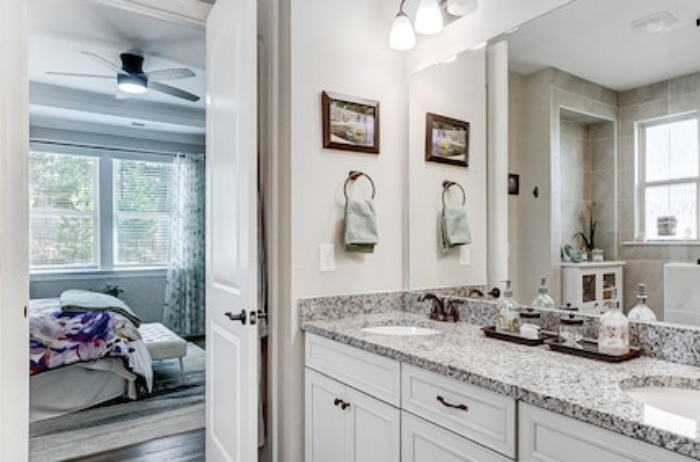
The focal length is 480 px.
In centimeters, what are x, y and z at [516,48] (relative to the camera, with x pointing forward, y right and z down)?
(185, 67, -73)

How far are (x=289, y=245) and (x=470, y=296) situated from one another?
32.7 inches

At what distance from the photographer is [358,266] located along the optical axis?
7.52ft

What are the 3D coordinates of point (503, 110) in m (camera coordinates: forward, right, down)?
(1.93, 0.64, -0.50)

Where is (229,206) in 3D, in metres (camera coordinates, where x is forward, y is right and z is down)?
(2.25, -0.53, -0.11)

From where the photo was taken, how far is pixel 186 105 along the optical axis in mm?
5537

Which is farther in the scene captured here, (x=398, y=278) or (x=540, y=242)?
(x=398, y=278)

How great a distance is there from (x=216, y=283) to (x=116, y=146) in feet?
14.5

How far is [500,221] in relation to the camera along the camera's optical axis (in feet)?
6.41

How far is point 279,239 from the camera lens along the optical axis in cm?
222

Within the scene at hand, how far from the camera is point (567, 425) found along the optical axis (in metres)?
1.02

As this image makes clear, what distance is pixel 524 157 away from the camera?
1.81m

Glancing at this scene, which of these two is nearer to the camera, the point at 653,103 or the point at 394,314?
the point at 653,103

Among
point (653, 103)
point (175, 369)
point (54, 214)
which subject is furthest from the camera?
point (54, 214)

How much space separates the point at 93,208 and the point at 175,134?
50.5 inches

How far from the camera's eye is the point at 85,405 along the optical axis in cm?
380

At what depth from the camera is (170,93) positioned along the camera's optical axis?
14.2 ft

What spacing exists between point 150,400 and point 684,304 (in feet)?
12.4

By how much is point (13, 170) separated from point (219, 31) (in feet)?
3.63

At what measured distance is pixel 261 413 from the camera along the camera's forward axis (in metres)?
2.51

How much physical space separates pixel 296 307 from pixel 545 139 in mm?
1246

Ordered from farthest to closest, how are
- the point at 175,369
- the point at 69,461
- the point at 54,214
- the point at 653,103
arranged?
the point at 54,214, the point at 175,369, the point at 69,461, the point at 653,103

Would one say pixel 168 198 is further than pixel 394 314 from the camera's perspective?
Yes
